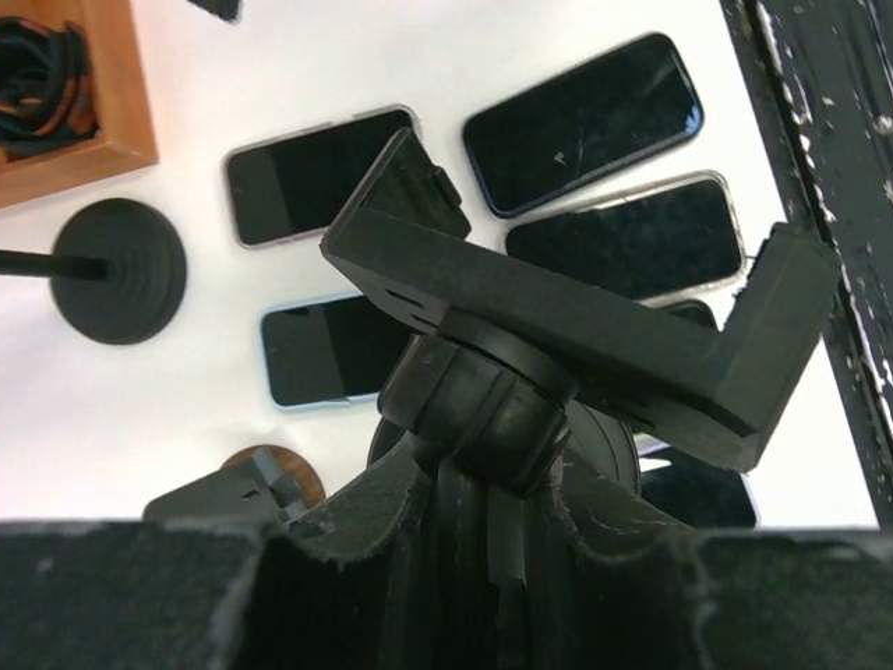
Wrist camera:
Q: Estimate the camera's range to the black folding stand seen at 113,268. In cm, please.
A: 44.7 cm
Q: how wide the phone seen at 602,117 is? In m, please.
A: 0.073 m
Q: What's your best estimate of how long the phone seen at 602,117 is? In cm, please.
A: 15.0 cm
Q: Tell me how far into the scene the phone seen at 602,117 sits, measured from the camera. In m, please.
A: 0.394 m
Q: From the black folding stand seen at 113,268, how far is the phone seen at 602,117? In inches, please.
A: 14.6 in
